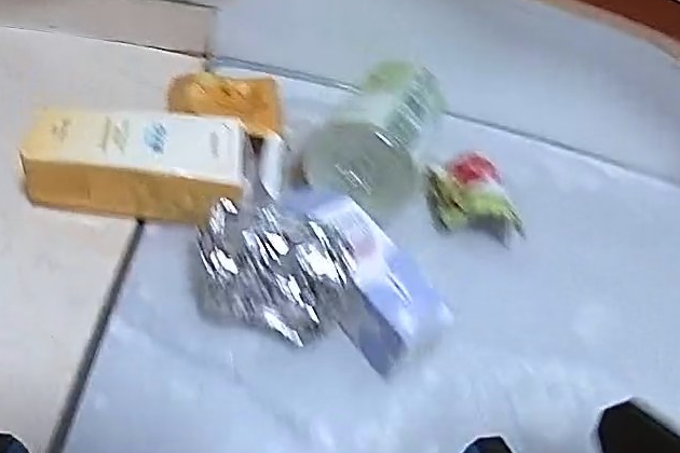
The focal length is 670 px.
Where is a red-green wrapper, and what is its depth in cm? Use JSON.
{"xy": [472, 191], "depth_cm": 38.0}
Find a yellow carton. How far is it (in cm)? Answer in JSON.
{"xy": [132, 159], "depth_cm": 33.6}
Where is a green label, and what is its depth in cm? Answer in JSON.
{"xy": [375, 137], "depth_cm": 34.9}
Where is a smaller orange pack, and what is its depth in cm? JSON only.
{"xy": [229, 97], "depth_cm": 40.6}
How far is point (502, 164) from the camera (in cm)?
44.9
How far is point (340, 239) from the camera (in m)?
0.296
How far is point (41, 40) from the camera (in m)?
0.474
